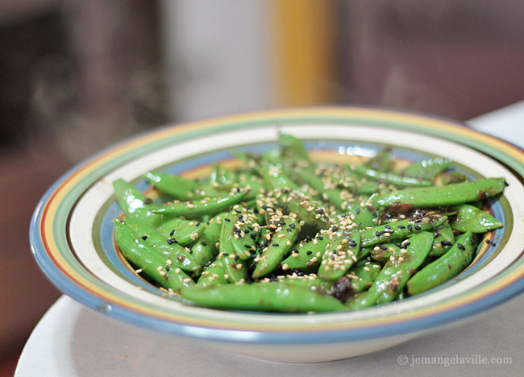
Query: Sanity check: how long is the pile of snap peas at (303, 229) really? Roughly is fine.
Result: The physical length of the pile of snap peas at (303, 229) comes to roughly 19 centimeters.
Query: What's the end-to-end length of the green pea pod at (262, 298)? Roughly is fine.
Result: The estimated length of the green pea pod at (262, 298) is 7 centimeters.
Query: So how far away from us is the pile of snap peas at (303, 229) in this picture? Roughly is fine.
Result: Relative to the camera, the pile of snap peas at (303, 229) sits at a depth of 44 centimeters.
